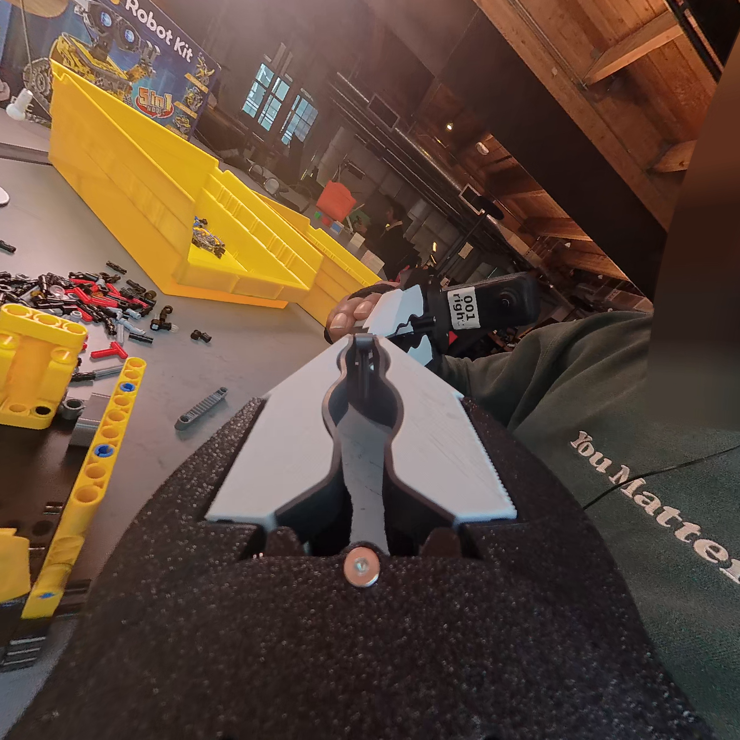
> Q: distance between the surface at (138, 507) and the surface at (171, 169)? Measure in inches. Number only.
21.1
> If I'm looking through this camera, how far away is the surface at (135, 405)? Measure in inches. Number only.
8.1
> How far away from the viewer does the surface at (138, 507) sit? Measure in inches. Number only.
6.4
